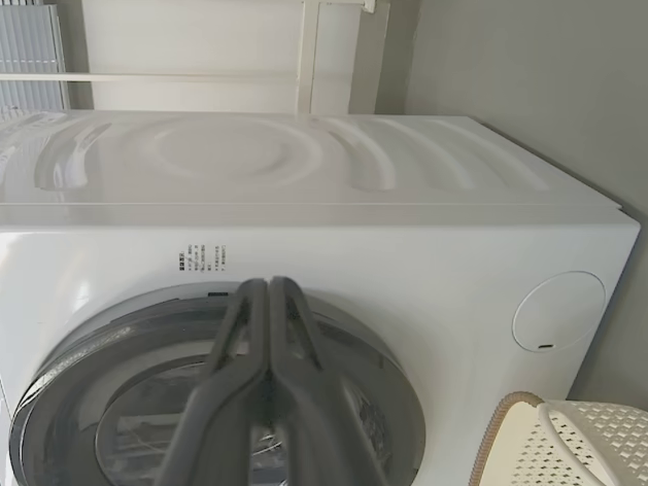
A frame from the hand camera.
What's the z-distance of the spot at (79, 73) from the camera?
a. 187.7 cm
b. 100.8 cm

b

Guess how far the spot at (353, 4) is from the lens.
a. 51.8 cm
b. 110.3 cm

b

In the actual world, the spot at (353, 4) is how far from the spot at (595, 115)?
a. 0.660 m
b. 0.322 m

a

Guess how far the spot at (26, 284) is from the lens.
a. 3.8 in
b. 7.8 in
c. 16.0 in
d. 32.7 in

c

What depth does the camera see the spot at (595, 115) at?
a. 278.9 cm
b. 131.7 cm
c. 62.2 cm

c

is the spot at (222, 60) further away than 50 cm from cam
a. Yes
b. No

a

